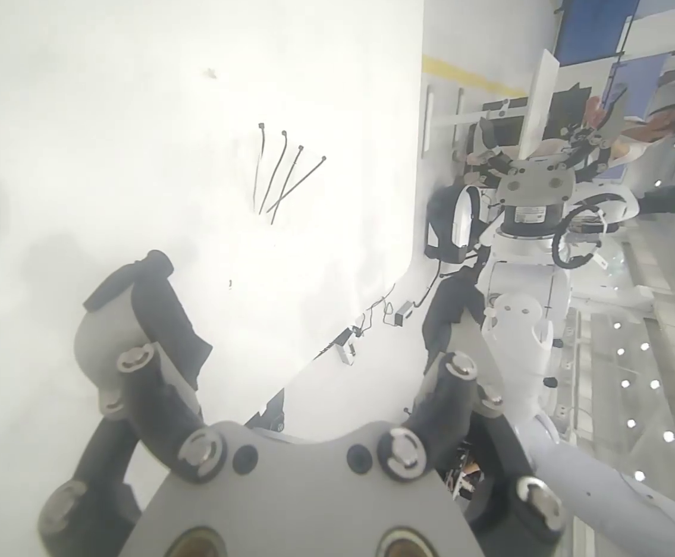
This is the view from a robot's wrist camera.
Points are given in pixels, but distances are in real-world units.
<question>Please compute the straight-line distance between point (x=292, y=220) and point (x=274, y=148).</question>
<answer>Approximately 9.1 centimeters</answer>
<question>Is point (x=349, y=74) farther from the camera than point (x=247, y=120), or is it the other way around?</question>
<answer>Point (x=349, y=74)</answer>
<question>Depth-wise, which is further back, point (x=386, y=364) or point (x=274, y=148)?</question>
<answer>Point (x=386, y=364)</answer>
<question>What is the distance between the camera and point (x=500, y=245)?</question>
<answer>Approximately 38.9 centimeters</answer>
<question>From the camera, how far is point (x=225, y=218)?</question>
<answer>Approximately 27.4 centimeters</answer>
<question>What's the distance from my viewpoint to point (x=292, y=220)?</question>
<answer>Approximately 35.3 centimeters</answer>
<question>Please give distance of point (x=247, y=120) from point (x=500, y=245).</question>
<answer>Approximately 36.1 centimeters</answer>
